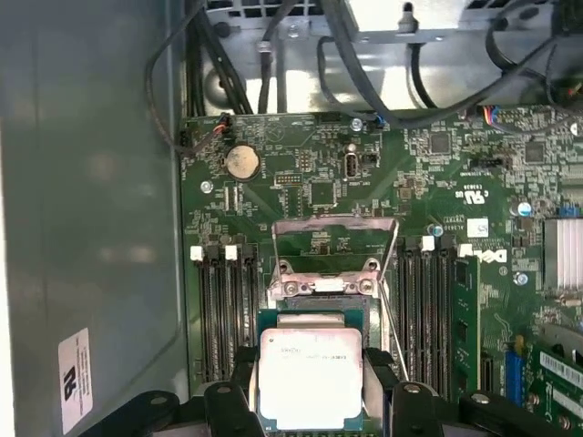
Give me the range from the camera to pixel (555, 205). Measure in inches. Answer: About 8.9 in from the camera.
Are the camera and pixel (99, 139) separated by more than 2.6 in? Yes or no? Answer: yes
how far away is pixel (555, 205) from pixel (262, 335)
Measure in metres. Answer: The distance is about 0.204 m.
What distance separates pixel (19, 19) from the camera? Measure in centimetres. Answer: It's roughly 10.1 cm from the lens.
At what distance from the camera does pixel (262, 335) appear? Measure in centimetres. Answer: I'd say 14.5 cm.
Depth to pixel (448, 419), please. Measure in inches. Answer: It's roughly 3.9 in from the lens.
